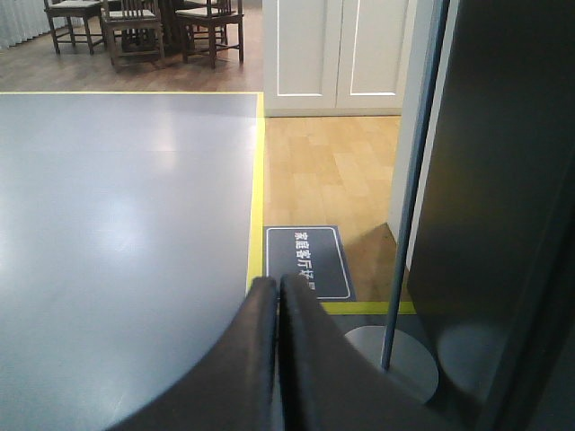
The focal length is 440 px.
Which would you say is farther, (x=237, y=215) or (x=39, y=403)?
(x=237, y=215)

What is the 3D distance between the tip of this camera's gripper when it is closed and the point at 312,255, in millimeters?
1512

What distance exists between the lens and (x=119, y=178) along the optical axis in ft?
7.098

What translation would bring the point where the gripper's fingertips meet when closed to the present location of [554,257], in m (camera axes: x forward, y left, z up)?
(0.179, -0.185, -0.011)

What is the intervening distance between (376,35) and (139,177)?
1.661 metres

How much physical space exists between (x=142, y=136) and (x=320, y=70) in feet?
3.846

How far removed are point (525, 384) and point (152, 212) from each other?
5.590 ft

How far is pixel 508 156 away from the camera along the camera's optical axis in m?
0.801

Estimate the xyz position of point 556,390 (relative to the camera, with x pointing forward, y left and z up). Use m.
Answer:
(0.312, -0.195, -0.136)

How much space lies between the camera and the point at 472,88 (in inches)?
37.09

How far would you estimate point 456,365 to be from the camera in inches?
40.96

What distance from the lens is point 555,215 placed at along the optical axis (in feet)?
0.946

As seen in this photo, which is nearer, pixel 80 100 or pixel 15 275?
pixel 15 275

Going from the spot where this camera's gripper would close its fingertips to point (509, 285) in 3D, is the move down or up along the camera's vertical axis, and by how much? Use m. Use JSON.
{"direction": "down", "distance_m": 0.131}

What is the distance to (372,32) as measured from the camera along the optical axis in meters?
2.722

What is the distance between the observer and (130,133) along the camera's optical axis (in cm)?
268.0

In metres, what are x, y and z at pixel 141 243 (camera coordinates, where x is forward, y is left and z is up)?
(1.688, 0.518, -0.181)

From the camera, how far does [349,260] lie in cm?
159.0

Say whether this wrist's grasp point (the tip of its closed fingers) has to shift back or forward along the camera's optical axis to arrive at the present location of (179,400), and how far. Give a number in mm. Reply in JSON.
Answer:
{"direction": "back", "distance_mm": 56}

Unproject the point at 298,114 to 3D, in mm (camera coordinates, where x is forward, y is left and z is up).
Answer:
(2951, -139, 545)

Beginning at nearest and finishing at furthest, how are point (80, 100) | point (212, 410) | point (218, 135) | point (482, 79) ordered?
point (212, 410), point (482, 79), point (218, 135), point (80, 100)

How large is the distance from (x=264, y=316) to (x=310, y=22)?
2.813m

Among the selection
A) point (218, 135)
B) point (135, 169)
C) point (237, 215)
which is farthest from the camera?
point (218, 135)

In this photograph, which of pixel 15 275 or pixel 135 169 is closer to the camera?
pixel 15 275

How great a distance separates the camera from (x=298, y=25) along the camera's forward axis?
268.9 centimetres

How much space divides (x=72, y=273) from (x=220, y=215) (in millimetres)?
590

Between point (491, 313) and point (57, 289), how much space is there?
129.7 cm
